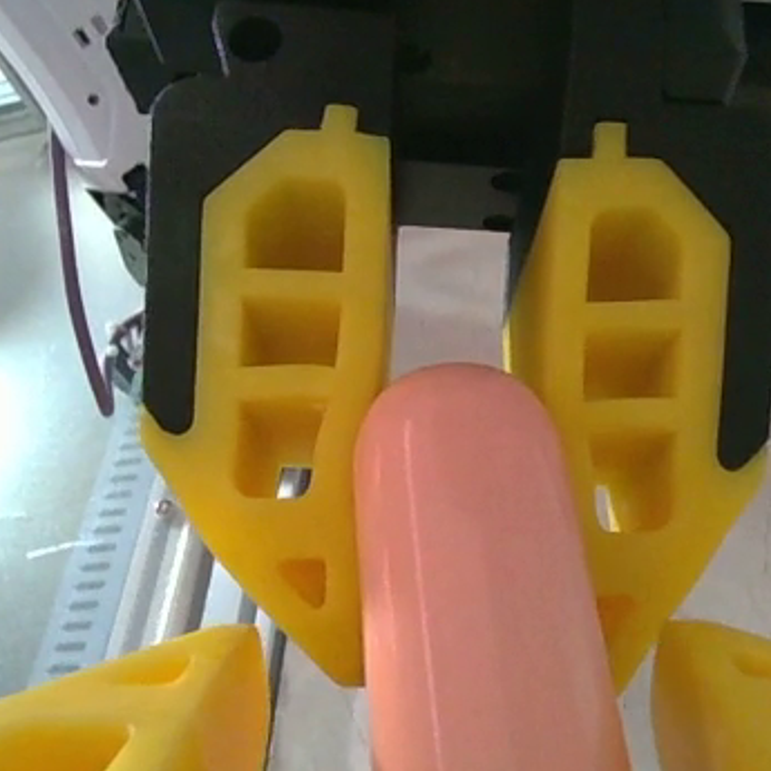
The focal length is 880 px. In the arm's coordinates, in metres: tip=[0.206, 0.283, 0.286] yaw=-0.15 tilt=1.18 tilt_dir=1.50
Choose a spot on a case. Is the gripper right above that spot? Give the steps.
Case: at (477, 539)
Going straight down, the gripper lands at: (457, 671)
Error right in the image ≈ 0.006 m
Error up in the image ≈ 0.004 m
Image right, in the arm's axes = (cos(yaw), sin(yaw)) = (cos(-0.15), sin(-0.15)) = (0.989, -0.149)
Image up, in the arm's axes = (-sin(yaw), cos(yaw)) = (0.149, 0.989)
Move = error right × image right + error up × image up = 0.006 × (0.989, -0.149) + 0.004 × (0.149, 0.989) = (0.007, 0.003) m
New position = tip + move = (0.206, 0.283) + (0.007, 0.003) = (0.213, 0.286) m
Distance to move = √(0.007² + 0.003²) = 0.008 m
Lined up (within 0.02 m)? 0.008 < 0.02, so yes
